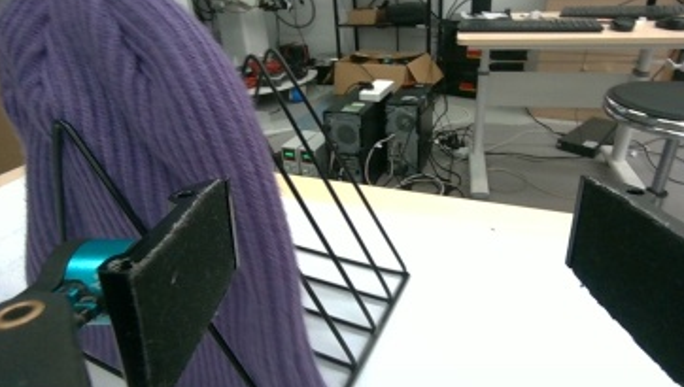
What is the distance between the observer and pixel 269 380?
0.596 feet

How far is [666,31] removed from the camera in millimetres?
1157

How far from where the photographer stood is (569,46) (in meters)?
1.158

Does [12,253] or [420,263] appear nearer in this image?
[420,263]

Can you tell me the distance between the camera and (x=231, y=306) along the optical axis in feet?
0.594

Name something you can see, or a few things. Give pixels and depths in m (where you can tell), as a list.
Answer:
- wire stand (337, 269)
- beanie (129, 117): 0.162 m

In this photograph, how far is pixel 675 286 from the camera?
0.069 m

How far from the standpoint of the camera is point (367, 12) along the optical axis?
2863 millimetres

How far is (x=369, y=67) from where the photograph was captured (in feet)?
8.218

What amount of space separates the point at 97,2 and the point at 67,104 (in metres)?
0.045

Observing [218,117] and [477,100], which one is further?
[477,100]

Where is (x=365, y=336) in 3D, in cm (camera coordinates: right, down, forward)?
(1.7, 9.9, 28.4)

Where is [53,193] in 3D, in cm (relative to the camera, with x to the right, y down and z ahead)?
(-13.0, 0.0, 19.0)

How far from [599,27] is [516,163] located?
0.784 meters

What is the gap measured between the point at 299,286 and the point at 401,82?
2437mm

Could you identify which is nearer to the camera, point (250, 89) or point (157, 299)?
point (157, 299)

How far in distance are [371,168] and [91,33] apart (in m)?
1.567

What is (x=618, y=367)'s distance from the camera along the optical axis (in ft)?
0.812
